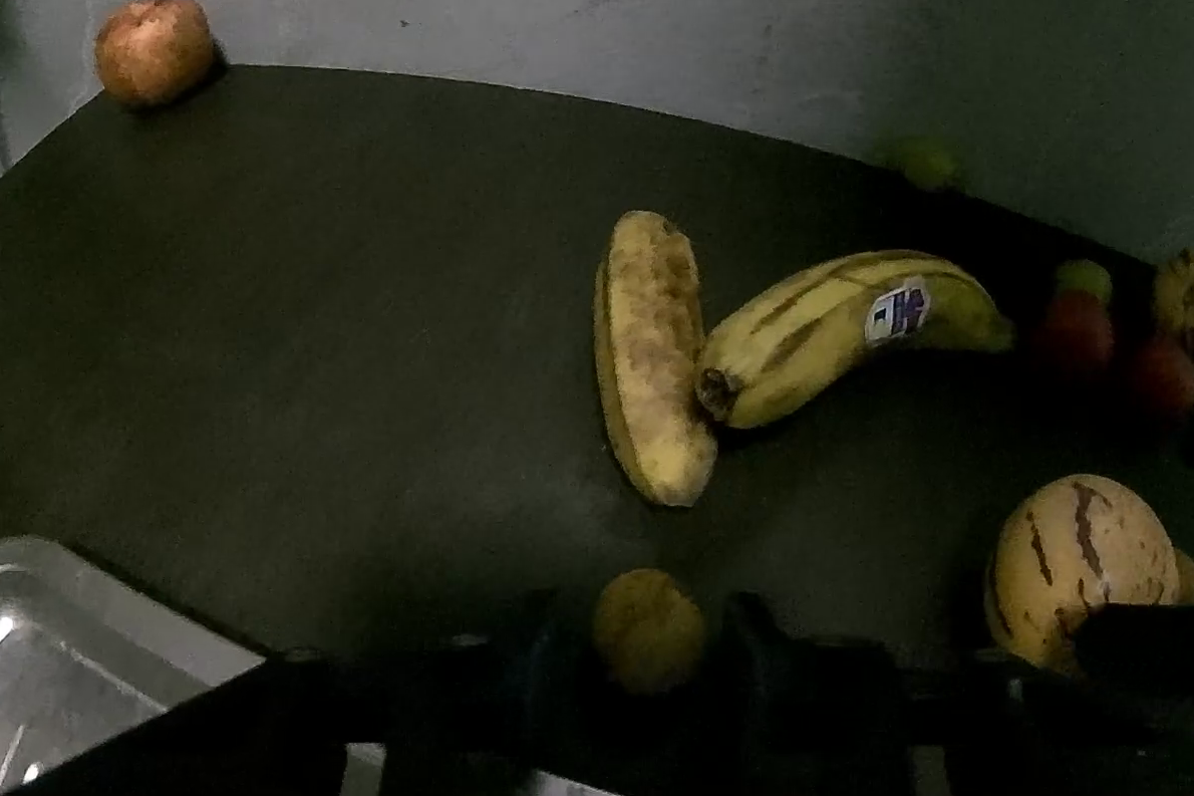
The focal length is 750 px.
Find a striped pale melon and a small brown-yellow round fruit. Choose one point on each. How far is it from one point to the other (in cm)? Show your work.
Striped pale melon: at (1081, 573), depth ≈ 14.2 cm
Small brown-yellow round fruit: at (649, 628), depth ≈ 14.4 cm
Difference in the image plane ≈ 9.5 cm
Depth difference = 14.4 - 14.2 = 0.2 cm
Straight-line distance = √(difference in the image plane² + depth difference²) = √(9.5² + 0.2²) = 9.5 cm
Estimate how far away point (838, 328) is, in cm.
18.1
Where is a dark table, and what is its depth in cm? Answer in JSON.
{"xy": [288, 337], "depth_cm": 21.6}
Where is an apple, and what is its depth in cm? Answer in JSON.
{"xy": [155, 51], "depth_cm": 26.6}
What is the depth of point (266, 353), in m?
0.211
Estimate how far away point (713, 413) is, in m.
0.172
